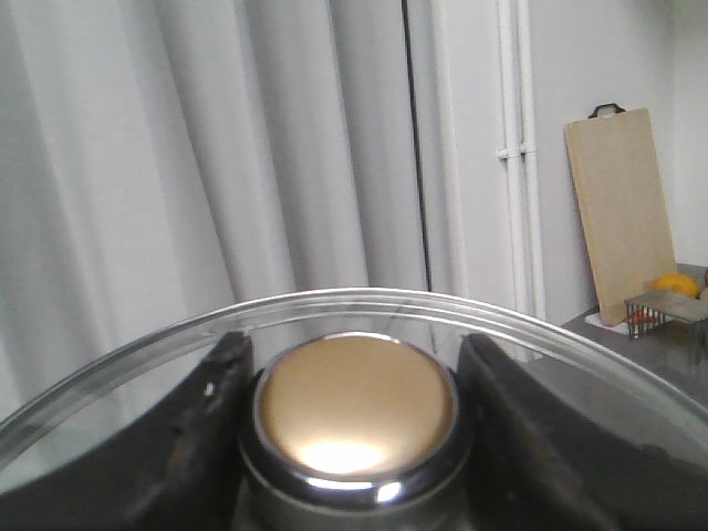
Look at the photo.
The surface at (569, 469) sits 64 mm from the camera.
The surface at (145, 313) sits 577 mm from the camera.
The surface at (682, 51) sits 1139 mm from the camera.
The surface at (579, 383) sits 192 mm from the camera.
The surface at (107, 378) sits 201 mm from the camera.
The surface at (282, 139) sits 682 mm from the camera.
